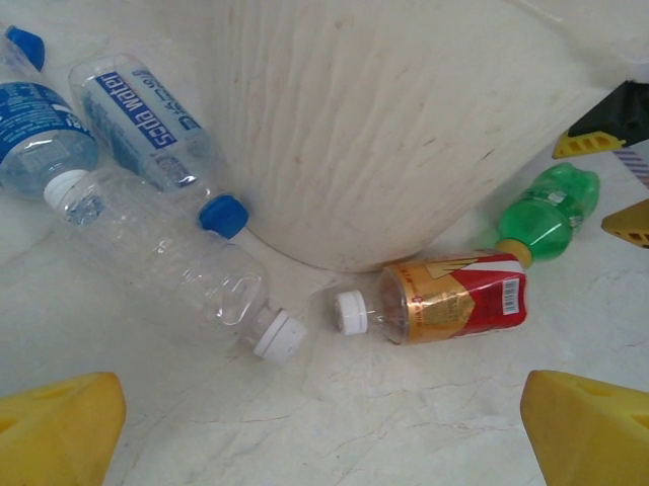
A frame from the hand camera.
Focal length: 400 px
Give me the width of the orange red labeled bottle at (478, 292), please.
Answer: Roughly 55 millimeters
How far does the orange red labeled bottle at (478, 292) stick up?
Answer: Roughly 70 millimeters
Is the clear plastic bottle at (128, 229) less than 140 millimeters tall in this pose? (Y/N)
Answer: Y
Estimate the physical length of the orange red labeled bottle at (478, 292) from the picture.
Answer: Roughly 130 millimeters
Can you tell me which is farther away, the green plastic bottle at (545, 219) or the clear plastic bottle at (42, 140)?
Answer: The green plastic bottle
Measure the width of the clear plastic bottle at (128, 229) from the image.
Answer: Roughly 46 millimeters
